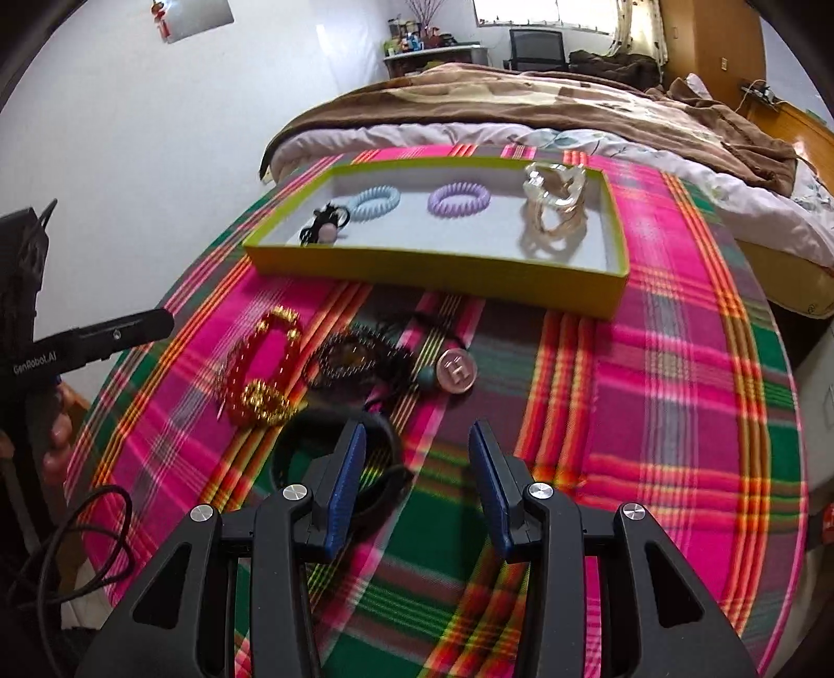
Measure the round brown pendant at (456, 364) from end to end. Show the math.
Real span ~ 2.1 cm
Opposite edges: (456, 348), (456, 394)
Span in the image = 394 - 348 = 46 px
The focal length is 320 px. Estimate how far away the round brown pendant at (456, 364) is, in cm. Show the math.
Depth = focal length * real span / span in the image = 320 * 2.1 / 46 = 14.6 cm
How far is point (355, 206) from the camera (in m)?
0.28
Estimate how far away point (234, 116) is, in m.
1.04
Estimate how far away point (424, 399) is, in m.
0.15
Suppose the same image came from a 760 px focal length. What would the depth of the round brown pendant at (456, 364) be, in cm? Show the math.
Depth = focal length * real span / span in the image = 760 * 2.1 / 46 = 34.7 cm
